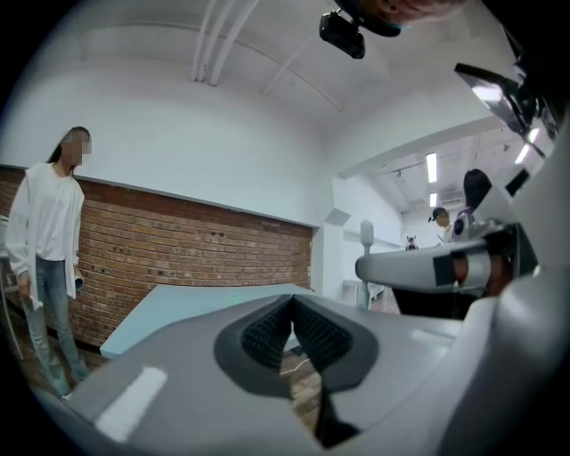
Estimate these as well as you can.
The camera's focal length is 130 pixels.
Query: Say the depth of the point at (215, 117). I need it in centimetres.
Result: 95.7 centimetres.
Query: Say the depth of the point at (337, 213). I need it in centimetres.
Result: 150.2 centimetres.
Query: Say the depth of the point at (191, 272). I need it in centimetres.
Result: 86.3 centimetres.
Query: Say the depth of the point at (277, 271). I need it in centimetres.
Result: 129.1 centimetres.
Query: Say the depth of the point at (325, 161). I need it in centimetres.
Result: 175.5 centimetres.
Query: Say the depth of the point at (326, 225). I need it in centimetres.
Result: 154.1 centimetres.
